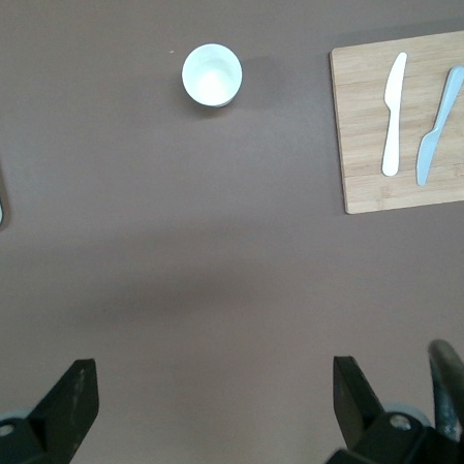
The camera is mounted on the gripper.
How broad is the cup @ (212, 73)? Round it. roughly 8 centimeters
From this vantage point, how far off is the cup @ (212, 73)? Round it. It's about 54 centimeters away.
